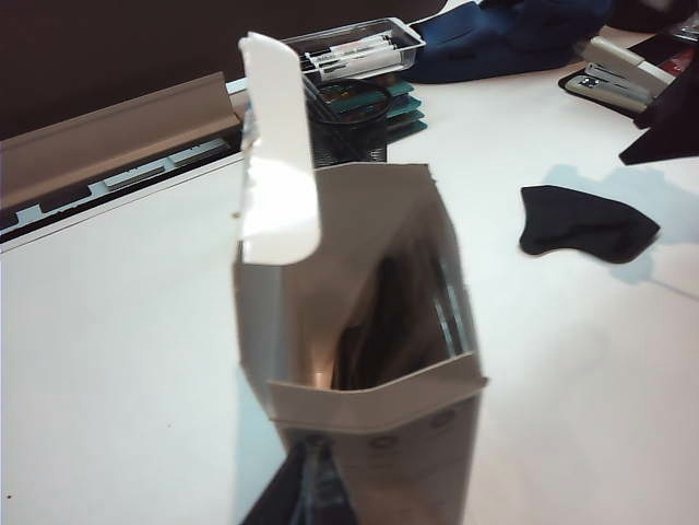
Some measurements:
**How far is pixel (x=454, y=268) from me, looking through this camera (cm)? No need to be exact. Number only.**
22

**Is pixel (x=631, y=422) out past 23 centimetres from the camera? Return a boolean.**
True

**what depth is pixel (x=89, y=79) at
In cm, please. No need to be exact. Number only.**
57

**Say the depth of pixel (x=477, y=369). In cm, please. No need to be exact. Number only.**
17

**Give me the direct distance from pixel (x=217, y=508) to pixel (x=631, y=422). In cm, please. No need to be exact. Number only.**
28

